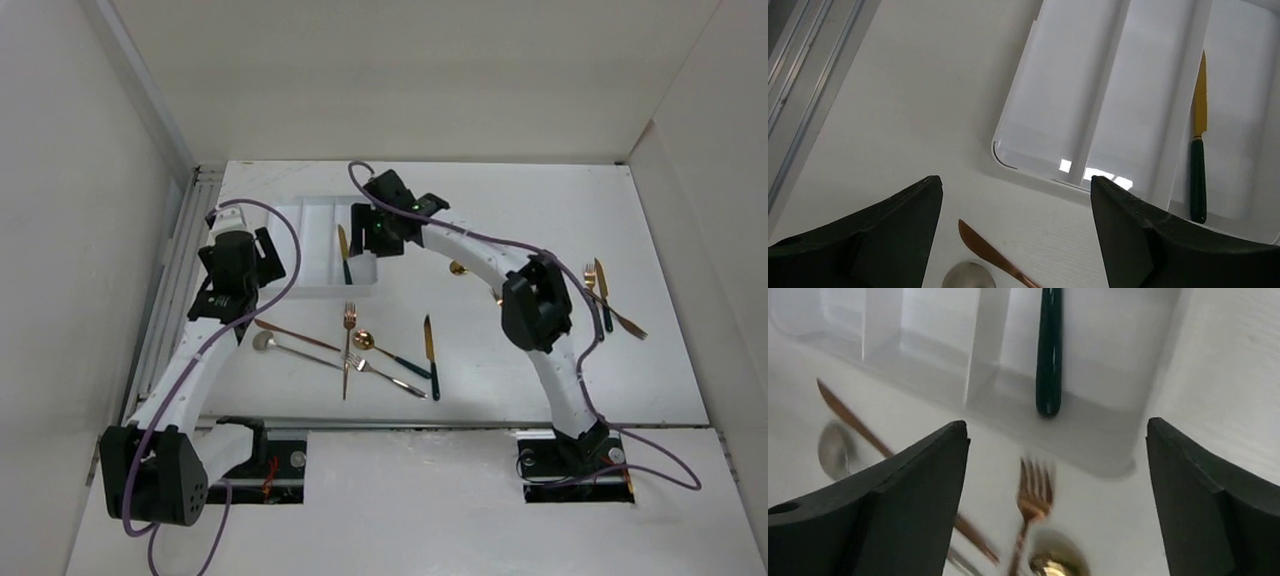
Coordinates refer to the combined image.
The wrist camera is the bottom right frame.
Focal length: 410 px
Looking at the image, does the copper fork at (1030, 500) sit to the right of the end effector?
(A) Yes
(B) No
(B) No
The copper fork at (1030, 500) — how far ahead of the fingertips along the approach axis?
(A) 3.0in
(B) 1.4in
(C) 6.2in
(B) 1.4in
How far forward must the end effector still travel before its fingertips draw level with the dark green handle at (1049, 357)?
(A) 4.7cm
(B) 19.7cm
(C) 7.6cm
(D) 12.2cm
(C) 7.6cm
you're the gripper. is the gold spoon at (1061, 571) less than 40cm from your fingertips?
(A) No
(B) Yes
(B) Yes
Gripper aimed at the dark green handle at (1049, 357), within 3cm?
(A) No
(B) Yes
(A) No
